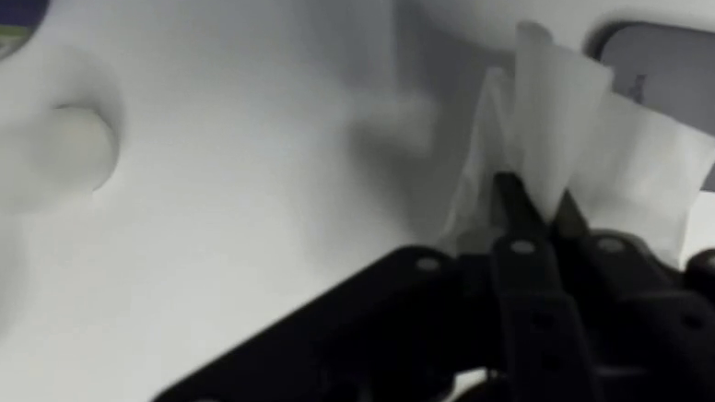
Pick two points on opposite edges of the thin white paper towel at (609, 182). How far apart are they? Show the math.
Real size ≈ 5.9 cm
Edge pixels: (472, 128), (688, 213)
Size in pixels = sqrt((688 - 472)^2 + (213 - 128)^2) = 232 px
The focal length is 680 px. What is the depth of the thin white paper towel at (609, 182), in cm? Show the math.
Depth = focal length * real size / size in pixels = 680 * 5.9 / 232 = 17.3 cm
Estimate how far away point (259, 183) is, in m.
0.201
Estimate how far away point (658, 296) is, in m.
0.105
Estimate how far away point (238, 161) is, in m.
0.200
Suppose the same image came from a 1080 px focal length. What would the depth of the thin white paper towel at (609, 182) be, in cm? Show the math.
Depth = focal length * real size / size in pixels = 1080 * 5.9 / 232 = 27.5 cm
